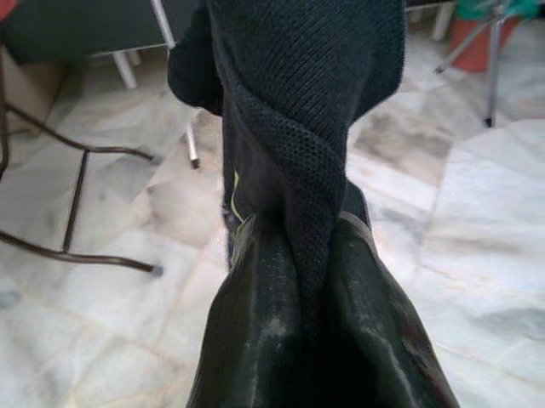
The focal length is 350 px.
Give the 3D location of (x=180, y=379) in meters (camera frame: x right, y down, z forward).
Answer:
(-0.201, 0.373, 0.712)

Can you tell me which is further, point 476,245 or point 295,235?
point 476,245

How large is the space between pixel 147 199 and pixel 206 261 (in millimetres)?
307

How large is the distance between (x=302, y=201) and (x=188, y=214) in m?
0.958

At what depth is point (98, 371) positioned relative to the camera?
727 mm

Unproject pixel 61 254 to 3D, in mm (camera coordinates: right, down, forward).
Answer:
(-475, 119, 756)

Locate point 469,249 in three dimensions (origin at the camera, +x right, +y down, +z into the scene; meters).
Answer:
(0.491, 0.123, 0.868)

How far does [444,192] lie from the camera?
0.993 metres

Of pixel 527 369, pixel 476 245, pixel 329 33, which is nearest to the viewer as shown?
pixel 329 33

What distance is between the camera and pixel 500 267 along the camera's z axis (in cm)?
83.6

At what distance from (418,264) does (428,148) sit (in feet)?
1.490

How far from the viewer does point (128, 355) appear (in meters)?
0.739

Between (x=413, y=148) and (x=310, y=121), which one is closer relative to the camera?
(x=310, y=121)

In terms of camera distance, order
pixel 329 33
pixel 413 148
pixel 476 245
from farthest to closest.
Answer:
pixel 413 148, pixel 476 245, pixel 329 33

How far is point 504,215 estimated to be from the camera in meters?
0.930

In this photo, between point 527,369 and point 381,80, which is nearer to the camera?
point 381,80

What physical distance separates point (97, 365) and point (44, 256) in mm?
262

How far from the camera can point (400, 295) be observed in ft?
0.193

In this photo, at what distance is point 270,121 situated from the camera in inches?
2.52

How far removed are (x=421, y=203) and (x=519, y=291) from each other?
0.311 metres

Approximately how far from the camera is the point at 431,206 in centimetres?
96.4

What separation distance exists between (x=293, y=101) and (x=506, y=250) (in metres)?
0.997

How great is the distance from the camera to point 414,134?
1171mm
